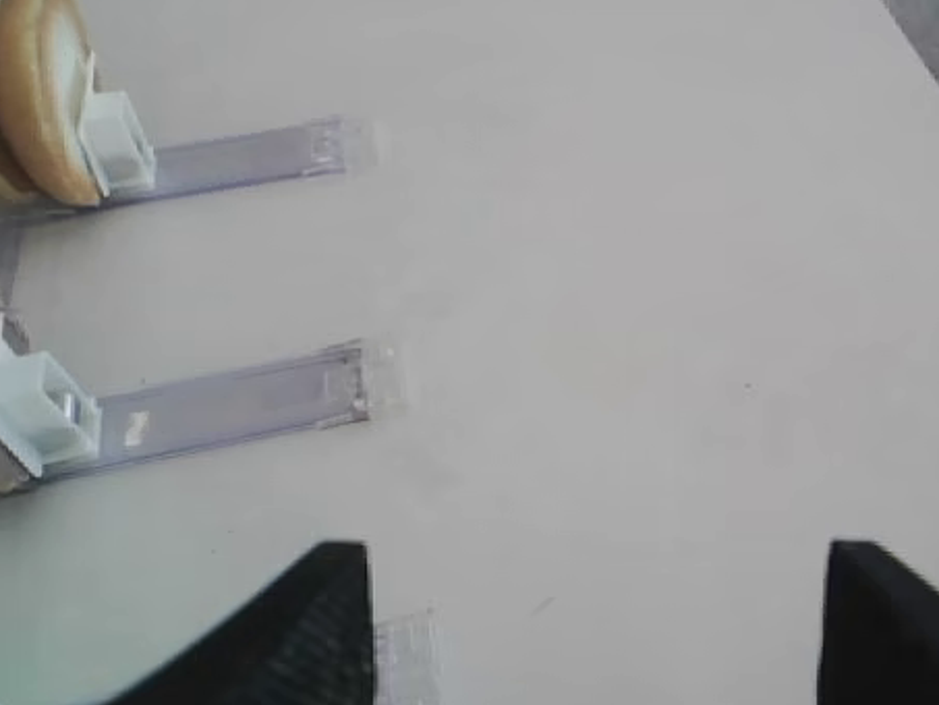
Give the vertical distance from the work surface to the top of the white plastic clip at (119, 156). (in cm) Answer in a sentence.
The top of the white plastic clip at (119, 156) is 4.1 cm above the work surface.

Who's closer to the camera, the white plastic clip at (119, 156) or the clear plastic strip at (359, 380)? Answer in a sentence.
Out of the white plastic clip at (119, 156) and the clear plastic strip at (359, 380), closest to the camera is the clear plastic strip.

